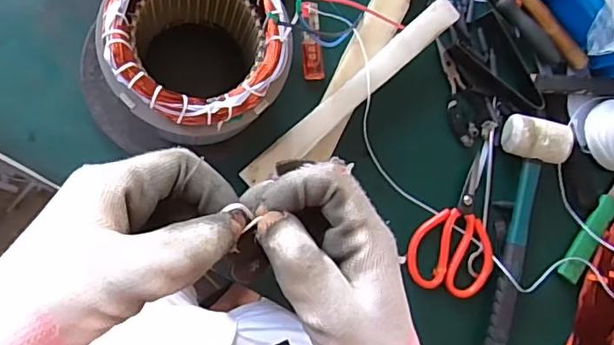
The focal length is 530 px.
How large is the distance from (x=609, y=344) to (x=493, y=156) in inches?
9.88

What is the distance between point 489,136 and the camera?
0.630 m

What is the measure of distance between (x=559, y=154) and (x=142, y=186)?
506 millimetres

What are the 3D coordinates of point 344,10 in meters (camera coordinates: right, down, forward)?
(0.042, -0.182, 0.590)

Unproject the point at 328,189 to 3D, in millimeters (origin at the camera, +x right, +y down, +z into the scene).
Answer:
(10, 8, 254)

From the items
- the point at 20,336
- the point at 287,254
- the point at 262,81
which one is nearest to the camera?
the point at 20,336

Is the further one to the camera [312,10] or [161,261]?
[312,10]

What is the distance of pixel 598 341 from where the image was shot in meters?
0.633

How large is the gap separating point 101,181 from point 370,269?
129 millimetres

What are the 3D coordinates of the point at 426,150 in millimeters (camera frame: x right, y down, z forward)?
(145, -27, 646)

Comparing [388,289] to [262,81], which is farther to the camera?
[262,81]

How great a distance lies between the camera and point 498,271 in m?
0.619

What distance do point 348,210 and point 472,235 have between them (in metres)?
0.407

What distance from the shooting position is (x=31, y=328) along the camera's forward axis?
7.85 inches

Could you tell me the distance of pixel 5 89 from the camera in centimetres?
53.7

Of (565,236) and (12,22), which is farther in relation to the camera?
(565,236)

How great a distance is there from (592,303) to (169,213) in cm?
57.5

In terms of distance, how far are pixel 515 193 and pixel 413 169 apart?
0.120m

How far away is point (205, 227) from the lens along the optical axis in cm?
23.8

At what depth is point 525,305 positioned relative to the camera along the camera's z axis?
24.64 inches

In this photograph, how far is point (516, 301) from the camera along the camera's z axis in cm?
61.7

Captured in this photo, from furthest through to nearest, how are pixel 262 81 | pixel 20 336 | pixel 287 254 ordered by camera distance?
pixel 262 81 → pixel 287 254 → pixel 20 336

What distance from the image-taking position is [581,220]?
642 millimetres
